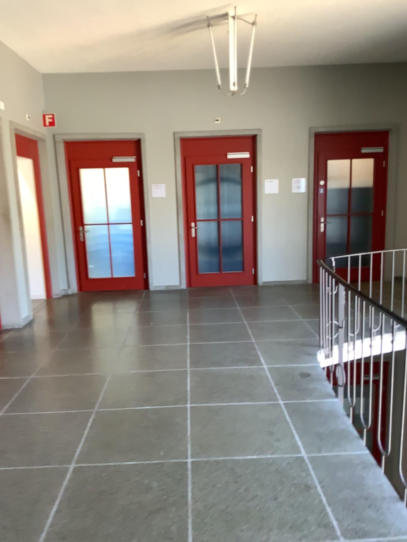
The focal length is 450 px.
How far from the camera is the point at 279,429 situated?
9.59ft

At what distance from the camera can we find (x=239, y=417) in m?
3.11

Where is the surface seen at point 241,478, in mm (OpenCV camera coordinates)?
(214, 1169, 2439)

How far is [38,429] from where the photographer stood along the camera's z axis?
301 centimetres

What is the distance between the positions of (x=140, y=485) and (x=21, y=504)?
0.60m

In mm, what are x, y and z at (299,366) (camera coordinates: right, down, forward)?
(846, 891, 3918)

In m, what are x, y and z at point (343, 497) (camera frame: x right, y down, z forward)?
(0.72, 1.19, 2.28)

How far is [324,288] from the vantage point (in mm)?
3605

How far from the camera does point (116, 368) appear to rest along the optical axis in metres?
4.02

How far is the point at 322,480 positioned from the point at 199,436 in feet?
2.69

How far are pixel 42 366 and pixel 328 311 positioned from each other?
2599mm

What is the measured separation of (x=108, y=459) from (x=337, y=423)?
1497 mm

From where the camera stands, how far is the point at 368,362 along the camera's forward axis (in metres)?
2.69

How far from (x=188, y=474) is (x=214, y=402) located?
886 millimetres

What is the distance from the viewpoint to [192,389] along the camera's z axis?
11.7 feet

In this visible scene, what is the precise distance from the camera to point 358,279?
4590 mm

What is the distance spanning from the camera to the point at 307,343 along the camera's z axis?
14.7 feet
